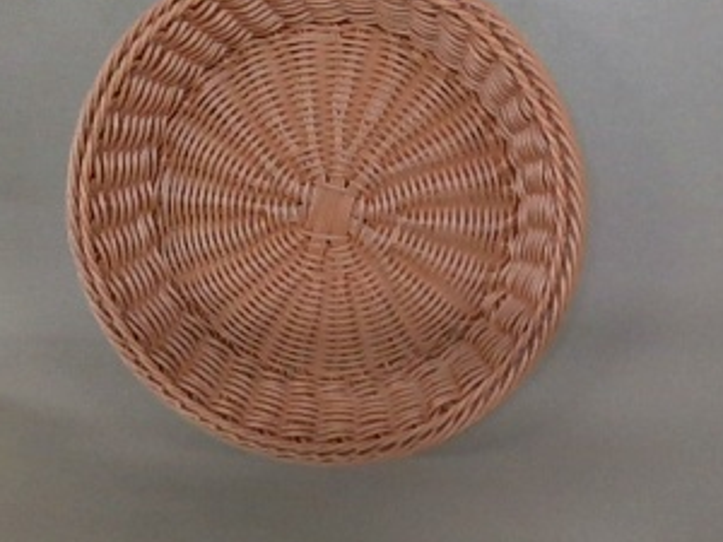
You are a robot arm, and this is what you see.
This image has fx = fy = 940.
### how far away is the spot at pixel (x=266, y=189) from the camera in this shot
[inches]
Its depth is about 23 inches.

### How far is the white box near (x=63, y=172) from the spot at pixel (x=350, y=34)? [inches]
I can't spot any white box.

### What's the distance to the spot at pixel (x=3, y=319) from the camera position? [inches]
25 inches or so.

### Give the pixel coordinates of the reddish-brown wicker basket.
(x=328, y=201)

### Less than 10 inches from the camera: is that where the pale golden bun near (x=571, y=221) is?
I can't answer that: there isn't a pale golden bun in the photo.

